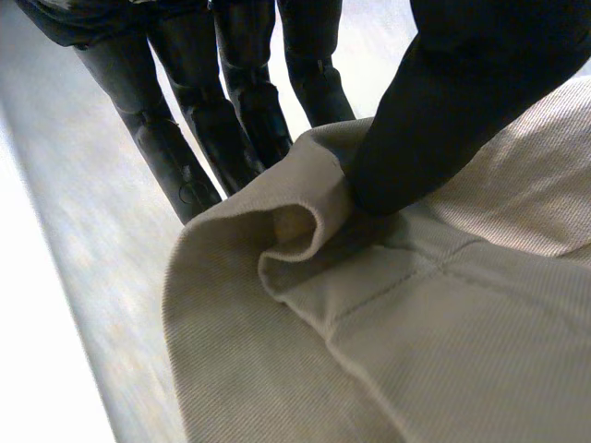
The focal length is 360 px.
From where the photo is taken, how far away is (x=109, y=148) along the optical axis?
3.193ft

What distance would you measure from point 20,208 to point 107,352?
1.539 feet

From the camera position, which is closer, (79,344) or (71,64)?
(79,344)

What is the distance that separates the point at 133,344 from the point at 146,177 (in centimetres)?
41.4

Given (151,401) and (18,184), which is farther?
(18,184)

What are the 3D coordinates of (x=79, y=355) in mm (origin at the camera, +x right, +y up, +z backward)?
(-450, -273, -747)

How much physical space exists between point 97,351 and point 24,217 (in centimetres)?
41.8

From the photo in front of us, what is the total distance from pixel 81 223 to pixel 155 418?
491 mm

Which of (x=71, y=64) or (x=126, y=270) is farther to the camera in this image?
(x=71, y=64)

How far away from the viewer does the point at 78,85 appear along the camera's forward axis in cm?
107.7

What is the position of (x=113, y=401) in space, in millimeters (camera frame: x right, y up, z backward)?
(-356, -345, -698)

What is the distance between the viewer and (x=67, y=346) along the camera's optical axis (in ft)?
2.482

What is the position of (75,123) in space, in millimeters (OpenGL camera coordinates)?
(-628, 289, -1022)

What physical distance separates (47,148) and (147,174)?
1.061ft

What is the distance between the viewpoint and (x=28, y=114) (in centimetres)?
105.1

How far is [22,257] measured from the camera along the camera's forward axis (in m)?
0.846

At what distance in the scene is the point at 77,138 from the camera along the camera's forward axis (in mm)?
995

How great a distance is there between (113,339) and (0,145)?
2.269 ft

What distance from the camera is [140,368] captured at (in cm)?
71.6

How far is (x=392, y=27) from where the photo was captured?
3.213 ft

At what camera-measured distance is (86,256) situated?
0.840 metres
